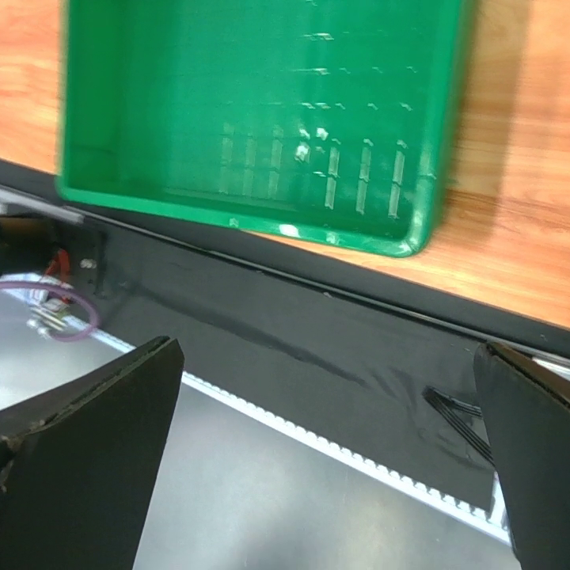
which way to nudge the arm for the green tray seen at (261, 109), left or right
left
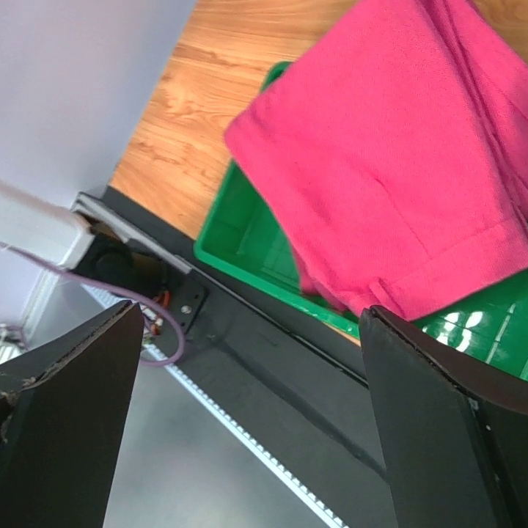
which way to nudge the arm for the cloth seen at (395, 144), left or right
right
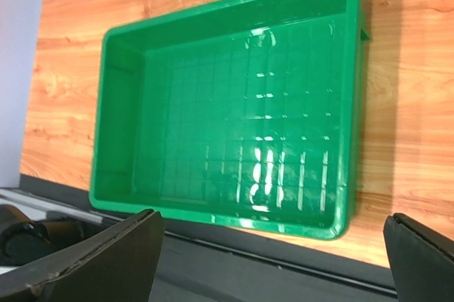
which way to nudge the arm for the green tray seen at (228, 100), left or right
left
